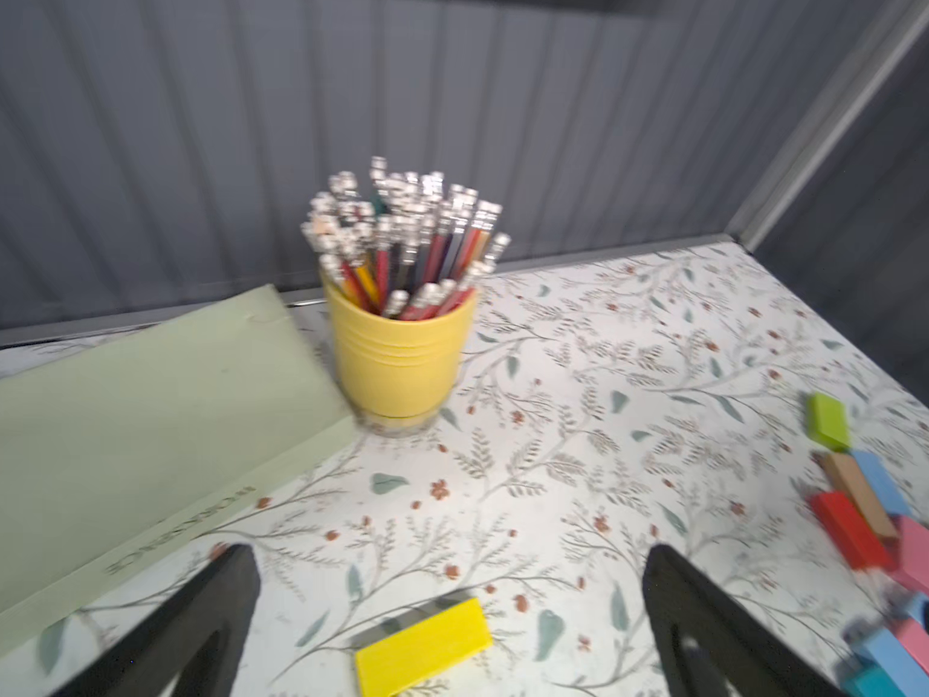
If I crop the image to keep only what lies left of the gripper, will the pale green book still be in the crop?
=> yes
Mirror this picture across its horizontal midline: is the pale green book now left or right of centre?
=> left
